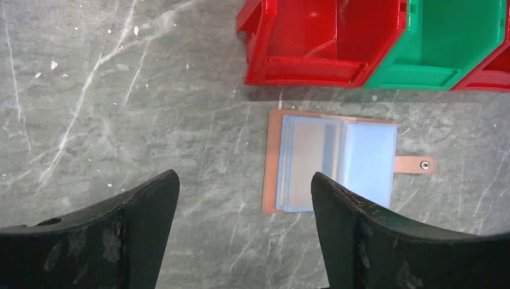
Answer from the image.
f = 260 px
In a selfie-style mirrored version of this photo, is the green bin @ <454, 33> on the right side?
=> No
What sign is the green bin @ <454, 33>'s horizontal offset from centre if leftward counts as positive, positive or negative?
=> Negative
